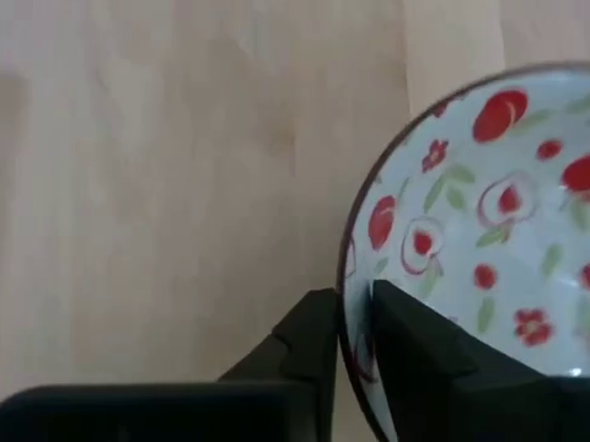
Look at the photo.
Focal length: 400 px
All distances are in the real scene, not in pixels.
Q: What distance is there between point (x=75, y=362) and point (x=371, y=155)?
A: About 12.0 cm, straight-line.
Q: Distance of point (x=393, y=311) from the lens?
A: Roughly 8.4 cm.
Q: How far is point (x=393, y=311) located from point (x=51, y=292)?
A: Just about 10.5 cm.
Q: How far does point (x=208, y=37) sit from point (x=12, y=69)?
A: 6.5 cm
Q: Of point (x=75, y=362) and point (x=208, y=37), which sits deeper in the scene?
A: Point (x=208, y=37).
Q: For this image, determine the depth of point (x=371, y=155).
A: Its depth is about 14.8 cm.
Q: Compute the depth of point (x=12, y=69) in camera coordinates.
A: Maybe 13.5 cm.
